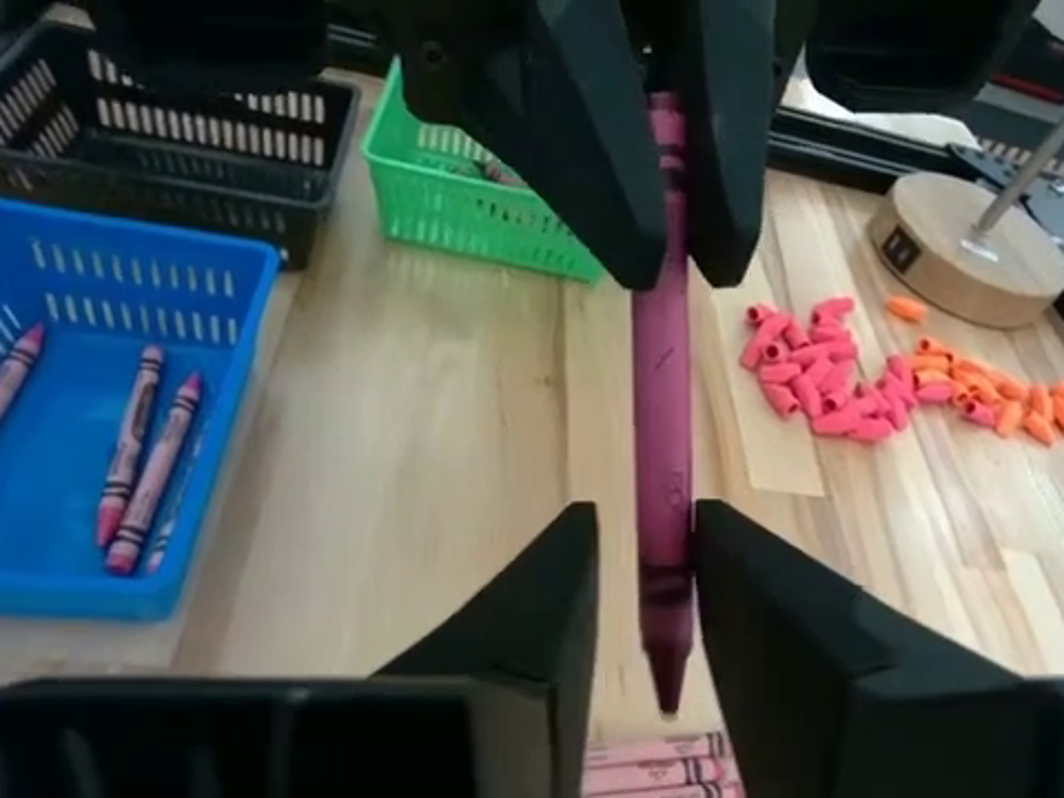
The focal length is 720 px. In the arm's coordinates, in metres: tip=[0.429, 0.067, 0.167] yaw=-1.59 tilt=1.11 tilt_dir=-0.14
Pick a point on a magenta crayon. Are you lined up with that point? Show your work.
Magenta crayon: pixel (657, 464)
Going straight down, the gripper lands at: (656, 525)
Offset right in the picture ≈ -0.004 m
Offset up in the picture ≈ 0.001 m
Picture right, in the arm's axes = (cos(yaw), sin(yaw)) = (cos(-1.59), sin(-1.59)) = (-0.019, -1.000)
Picture up, in the arm's axes = (-sin(yaw), cos(yaw)) = (1.000, -0.019)
Move = offset right · picture right + offset up · picture up = -0.004 · (-0.019, -1.000) + 0.001 · (1.000, -0.019) = (0.001, 0.004) m
Goal = tip + move = (0.429, 0.067) + (0.001, 0.004) = (0.430, 0.071) m
Distance to move = √(0.001² + 0.004²) = 0.004 m
Lined up (within 0.02 m)? 0.004 < 0.02, so yes
